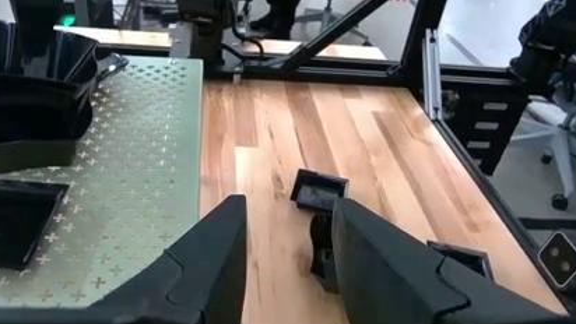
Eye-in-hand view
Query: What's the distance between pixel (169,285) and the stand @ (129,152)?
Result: 28.1 cm
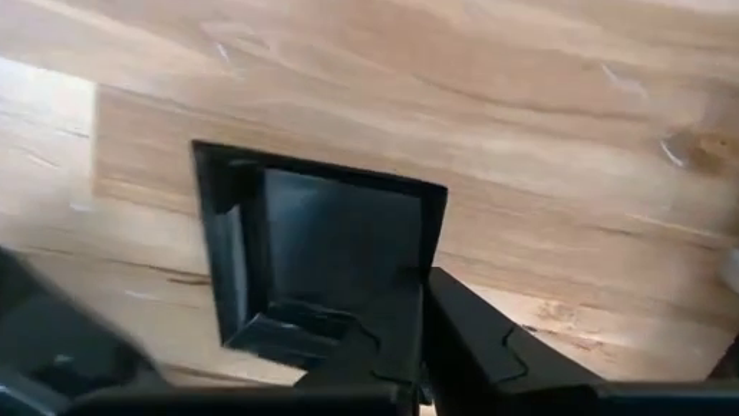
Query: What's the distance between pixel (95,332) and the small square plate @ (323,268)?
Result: 7.3 cm
